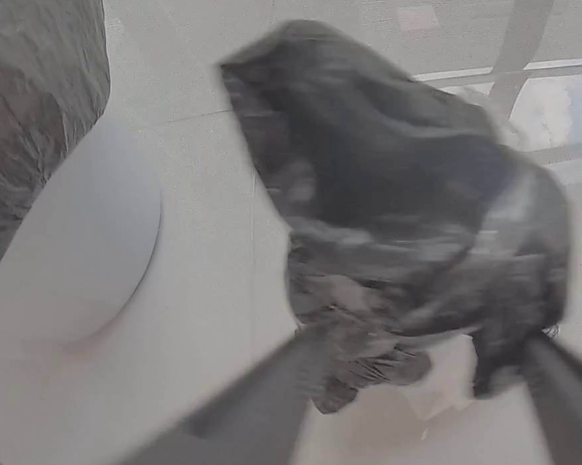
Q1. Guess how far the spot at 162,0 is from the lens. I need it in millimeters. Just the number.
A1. 419

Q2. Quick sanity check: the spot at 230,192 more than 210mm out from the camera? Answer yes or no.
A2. Yes

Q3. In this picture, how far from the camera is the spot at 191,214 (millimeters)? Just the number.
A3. 277

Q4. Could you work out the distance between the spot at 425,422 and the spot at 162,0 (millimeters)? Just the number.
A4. 545

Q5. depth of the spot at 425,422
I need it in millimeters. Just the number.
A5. 182

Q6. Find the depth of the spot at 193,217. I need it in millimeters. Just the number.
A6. 275

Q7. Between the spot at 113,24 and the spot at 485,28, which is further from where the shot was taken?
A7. spot at 113,24

